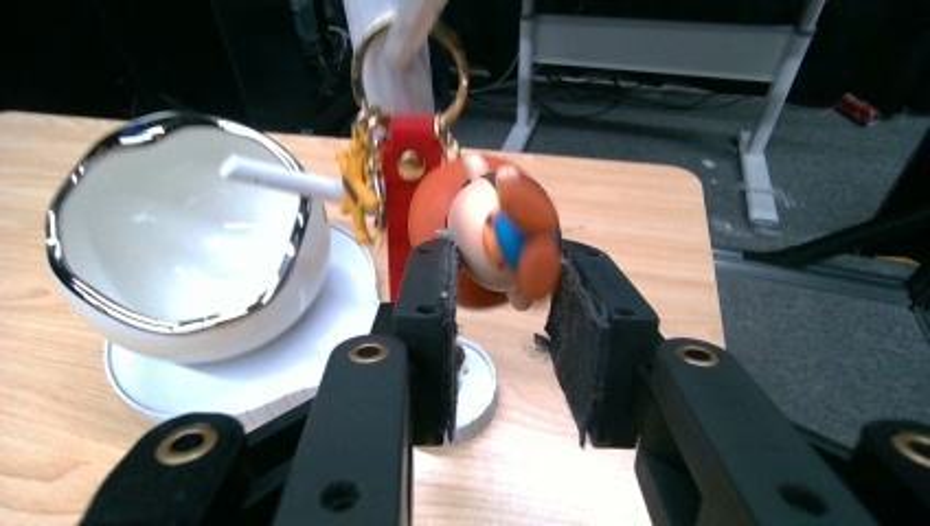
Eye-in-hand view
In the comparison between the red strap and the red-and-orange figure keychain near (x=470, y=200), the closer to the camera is the red-and-orange figure keychain.
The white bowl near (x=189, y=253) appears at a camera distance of 29.1 cm.
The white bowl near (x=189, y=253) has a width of 12.9 cm.
